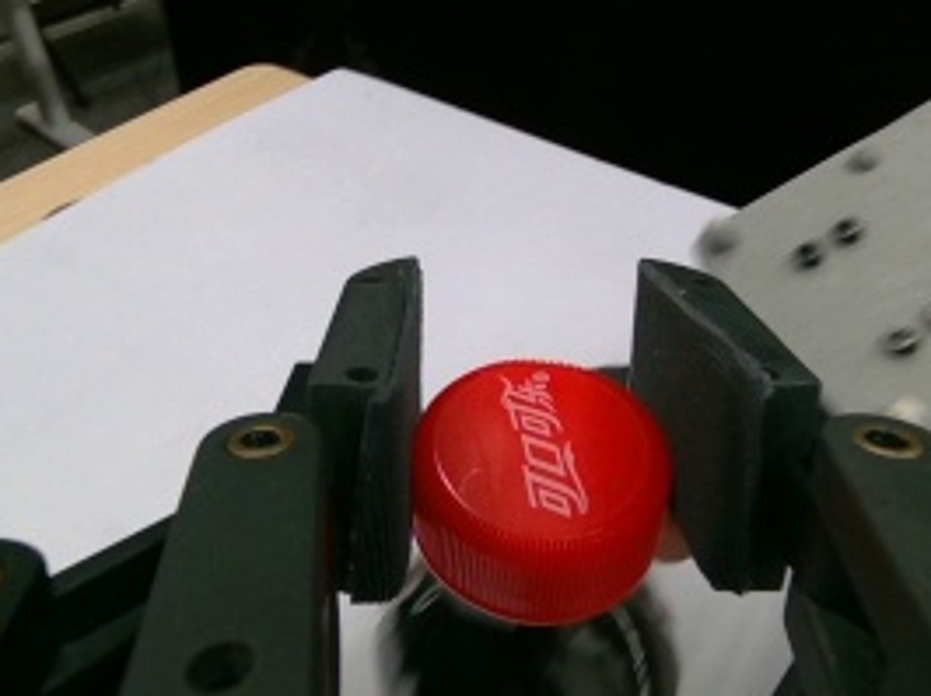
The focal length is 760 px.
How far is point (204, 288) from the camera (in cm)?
43.5
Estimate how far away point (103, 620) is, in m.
0.068
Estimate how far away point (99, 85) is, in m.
1.786
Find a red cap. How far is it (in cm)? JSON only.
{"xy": [540, 480], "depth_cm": 9.2}
